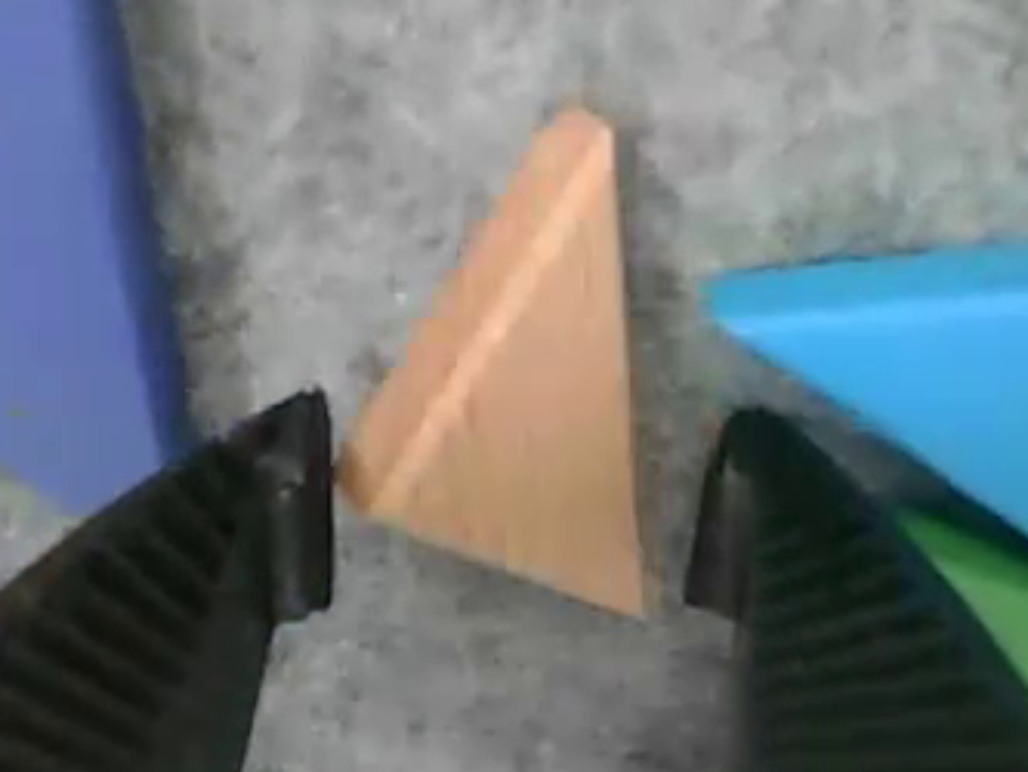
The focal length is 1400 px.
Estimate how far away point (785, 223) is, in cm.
10.7
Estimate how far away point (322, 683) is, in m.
0.137
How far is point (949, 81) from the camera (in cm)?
10.0
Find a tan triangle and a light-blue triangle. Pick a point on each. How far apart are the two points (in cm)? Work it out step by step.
Tan triangle: at (517, 375), depth ≈ 10.6 cm
Light-blue triangle: at (1001, 381), depth ≈ 10.2 cm
Gap across the image ≈ 3.5 cm
Depth gap = 10.6 − 10.2 = 0.4 cm
Straight-line distance = √(gap across the image² + depth gap²) = √(3.5² + 0.4²) = 3.5 cm
